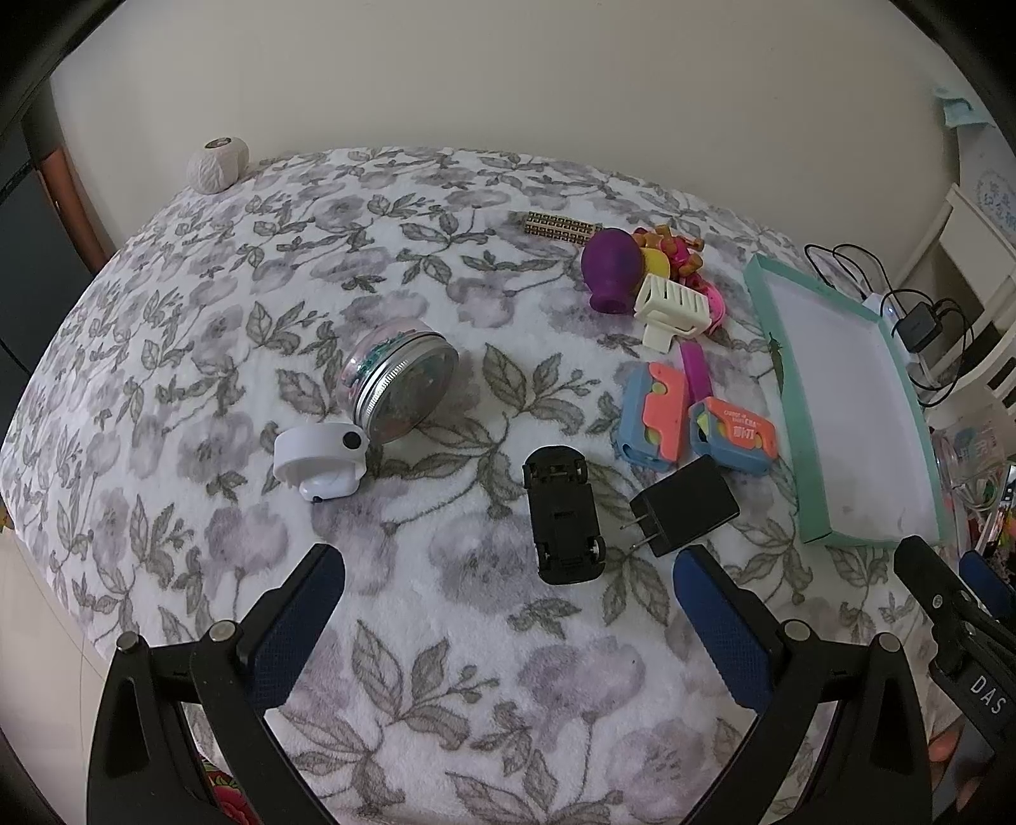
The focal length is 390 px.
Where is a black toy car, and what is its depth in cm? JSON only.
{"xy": [564, 514], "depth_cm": 19.4}
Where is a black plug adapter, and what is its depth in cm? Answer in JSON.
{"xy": [686, 506], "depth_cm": 19.4}
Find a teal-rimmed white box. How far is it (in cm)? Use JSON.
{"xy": [772, 330], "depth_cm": 27.8}
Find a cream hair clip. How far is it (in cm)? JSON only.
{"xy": [672, 308], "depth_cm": 24.3}
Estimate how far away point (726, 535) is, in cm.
21.3
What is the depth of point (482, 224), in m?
0.342
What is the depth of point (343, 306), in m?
0.285
